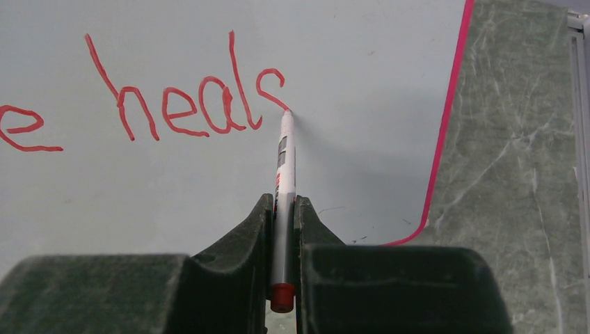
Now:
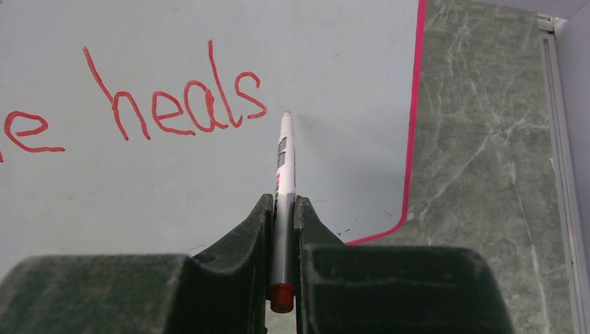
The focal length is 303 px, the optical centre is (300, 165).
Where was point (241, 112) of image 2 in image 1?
[261, 113]
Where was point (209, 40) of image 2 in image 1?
[231, 31]
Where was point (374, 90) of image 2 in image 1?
[408, 93]
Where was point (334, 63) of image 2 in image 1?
[368, 63]
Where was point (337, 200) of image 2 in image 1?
[356, 207]
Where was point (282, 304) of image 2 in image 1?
on the gripper
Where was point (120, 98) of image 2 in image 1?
[126, 94]
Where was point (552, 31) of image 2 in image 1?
[581, 29]
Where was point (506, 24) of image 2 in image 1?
[535, 20]
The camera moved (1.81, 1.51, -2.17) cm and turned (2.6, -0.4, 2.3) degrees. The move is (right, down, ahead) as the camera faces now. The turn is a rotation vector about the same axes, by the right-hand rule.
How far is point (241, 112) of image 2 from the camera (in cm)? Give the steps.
In image 1: (261, 113)
Lens distortion: small
Without the rotation = (261, 113) rotated by (-2.6, 0.4, -2.3) degrees = (262, 129)
Parallax in x = 262 − 241 = 21 px
Pixels from centre = 262 − 300 = -38 px
Depth = (focal length × move right − pixels from centre × move ahead) / parallax = (303 × 1.81 − (-38) × (-2.17)) / 21 = (548.43 − 82.46) / 21 = 465.97 / 21 = 22.2 cm
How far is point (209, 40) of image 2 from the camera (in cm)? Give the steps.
In image 1: (231, 31)
Lens distortion: small
Without the rotation = (231, 31) rotated by (-2.6, 0.4, -2.3) degrees = (230, 50)
Parallax in x = 230 − 209 = 21 px
Pixels from centre = 230 − 300 = -70 px
Depth = (focal length × move right − pixels from centre × move ahead) / parallax = (303 × 1.81 − (-70) × (-2.17)) / 21 = (548.43 − 151.9) / 21 = 396.53 / 21 = 18.9 cm
